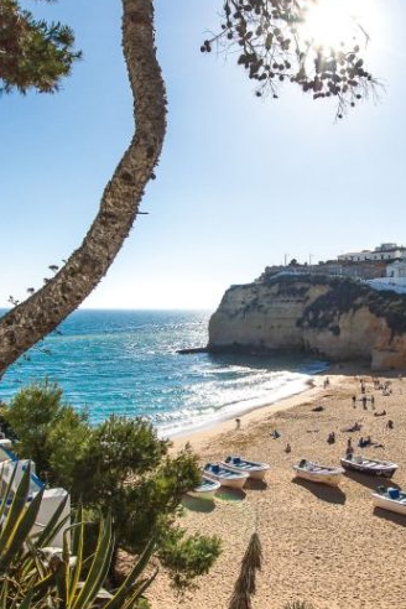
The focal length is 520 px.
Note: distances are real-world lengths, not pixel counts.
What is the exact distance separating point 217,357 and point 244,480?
56.6 metres

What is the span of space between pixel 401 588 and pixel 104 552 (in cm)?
1106

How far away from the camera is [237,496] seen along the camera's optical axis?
20.5 metres

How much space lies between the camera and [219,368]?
66.4m

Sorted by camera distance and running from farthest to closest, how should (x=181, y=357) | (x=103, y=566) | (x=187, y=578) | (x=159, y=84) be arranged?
(x=181, y=357)
(x=187, y=578)
(x=103, y=566)
(x=159, y=84)

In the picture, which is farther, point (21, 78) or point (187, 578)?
point (187, 578)

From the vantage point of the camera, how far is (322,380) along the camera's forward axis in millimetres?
51592

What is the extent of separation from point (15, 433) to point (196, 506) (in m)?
7.18

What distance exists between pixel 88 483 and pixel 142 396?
1507 inches

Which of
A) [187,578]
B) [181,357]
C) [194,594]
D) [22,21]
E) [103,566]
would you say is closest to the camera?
[103,566]

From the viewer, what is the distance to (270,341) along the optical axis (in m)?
75.6

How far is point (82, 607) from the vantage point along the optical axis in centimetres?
447

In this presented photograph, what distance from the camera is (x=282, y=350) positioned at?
75.0 metres

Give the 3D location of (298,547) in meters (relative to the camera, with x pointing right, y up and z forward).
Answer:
(2.97, -7.34, 15.52)

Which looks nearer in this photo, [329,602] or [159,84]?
[159,84]

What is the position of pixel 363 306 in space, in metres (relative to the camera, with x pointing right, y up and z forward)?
(20.04, -0.33, 62.73)

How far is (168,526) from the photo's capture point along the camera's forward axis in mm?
11120

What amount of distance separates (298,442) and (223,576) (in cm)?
1517

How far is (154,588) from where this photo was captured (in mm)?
13204

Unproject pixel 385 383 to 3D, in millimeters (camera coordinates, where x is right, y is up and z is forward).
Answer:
(16115, -6927, 44181)

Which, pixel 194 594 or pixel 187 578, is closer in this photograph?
pixel 187 578

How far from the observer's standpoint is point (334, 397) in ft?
135

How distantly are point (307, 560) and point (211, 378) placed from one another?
44467mm
